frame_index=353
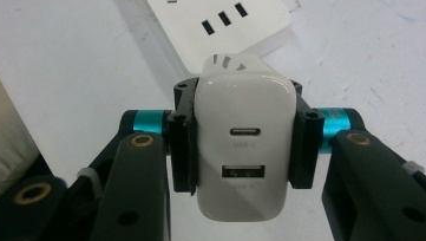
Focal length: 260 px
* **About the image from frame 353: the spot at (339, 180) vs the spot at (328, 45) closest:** spot at (339, 180)
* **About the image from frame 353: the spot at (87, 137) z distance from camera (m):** 0.205
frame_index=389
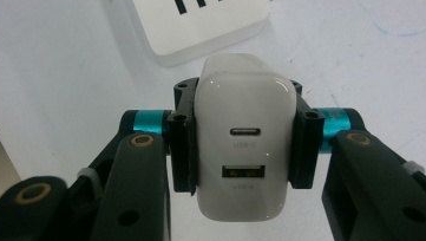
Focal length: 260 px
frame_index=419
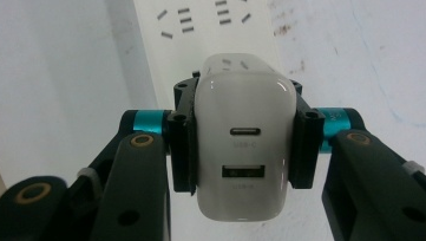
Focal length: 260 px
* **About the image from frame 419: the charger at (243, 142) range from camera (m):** 0.087
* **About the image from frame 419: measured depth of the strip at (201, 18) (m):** 0.167
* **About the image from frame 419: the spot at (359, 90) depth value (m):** 0.206
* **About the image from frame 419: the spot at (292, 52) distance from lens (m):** 0.201
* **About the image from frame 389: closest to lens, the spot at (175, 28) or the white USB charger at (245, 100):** white USB charger at (245, 100)
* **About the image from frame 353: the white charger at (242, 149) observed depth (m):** 0.089
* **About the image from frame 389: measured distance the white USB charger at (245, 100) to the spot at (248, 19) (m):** 0.110
